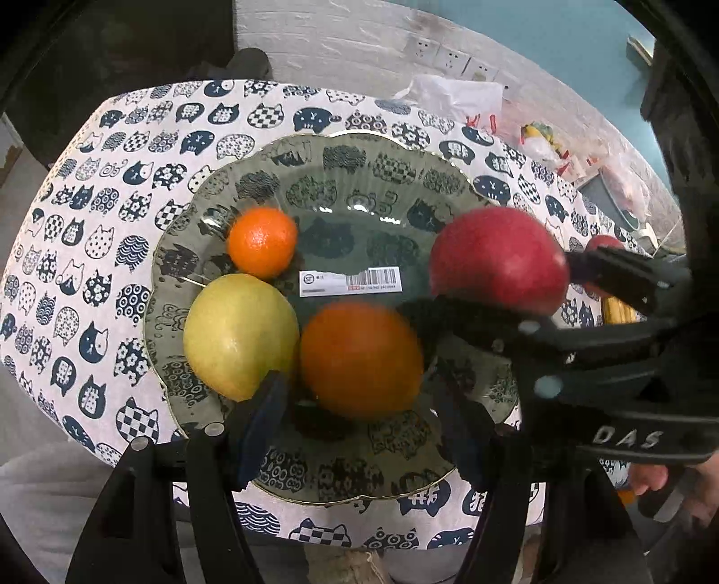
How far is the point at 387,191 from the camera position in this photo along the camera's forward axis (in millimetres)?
219

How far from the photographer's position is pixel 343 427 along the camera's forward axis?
167 millimetres

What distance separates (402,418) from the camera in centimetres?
17.3

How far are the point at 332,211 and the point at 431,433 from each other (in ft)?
0.608

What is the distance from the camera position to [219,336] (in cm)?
11.8

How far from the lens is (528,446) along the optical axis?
6.0 centimetres

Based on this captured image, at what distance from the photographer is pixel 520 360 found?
0.233ft

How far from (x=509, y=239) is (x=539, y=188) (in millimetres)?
253

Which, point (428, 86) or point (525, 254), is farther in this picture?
point (428, 86)

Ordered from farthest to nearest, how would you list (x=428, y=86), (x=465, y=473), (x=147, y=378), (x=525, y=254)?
(x=428, y=86) > (x=147, y=378) > (x=525, y=254) > (x=465, y=473)

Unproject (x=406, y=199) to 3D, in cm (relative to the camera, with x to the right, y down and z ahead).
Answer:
(4.1, -8.9, 22.3)

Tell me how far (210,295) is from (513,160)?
33.2cm

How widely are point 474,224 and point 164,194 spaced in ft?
0.874

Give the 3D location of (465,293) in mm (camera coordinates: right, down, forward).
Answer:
(46, -4, 112)

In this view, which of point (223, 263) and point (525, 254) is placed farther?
point (223, 263)

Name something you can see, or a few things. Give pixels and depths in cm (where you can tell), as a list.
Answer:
- large orange (362, 357): 12.1 cm
- green glass plate (360, 162)
- yellow-green fruit (241, 335): 12.0 cm
- barcode sticker (351, 281): 20.2 cm
- big red apple (499, 261): 10.0 cm
- small tangerine (262, 241): 16.4 cm

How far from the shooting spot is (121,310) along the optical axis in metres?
0.166

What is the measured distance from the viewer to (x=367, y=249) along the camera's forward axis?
0.212m
